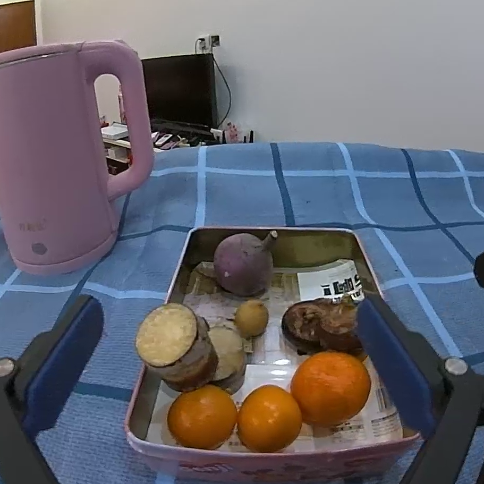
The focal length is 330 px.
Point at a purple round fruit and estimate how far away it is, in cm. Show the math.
Position in the image: (243, 265)
Endpoints: (239, 296), (246, 233)
Span in pixels = √((246 - 239)² + (296 - 233)²) = 63 px
Physical span ≈ 5.2 cm
Depth = focal length × physical span / span in pixels = 330 × 5.2 / 63 = 27.2 cm
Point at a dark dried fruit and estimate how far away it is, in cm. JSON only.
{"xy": [314, 320], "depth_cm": 20.6}
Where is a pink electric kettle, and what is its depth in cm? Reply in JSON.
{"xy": [61, 159], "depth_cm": 27.6}
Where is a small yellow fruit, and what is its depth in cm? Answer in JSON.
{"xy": [251, 319], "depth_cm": 21.8}
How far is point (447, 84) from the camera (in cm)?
105.1
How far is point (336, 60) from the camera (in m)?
1.340
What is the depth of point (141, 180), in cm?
34.0
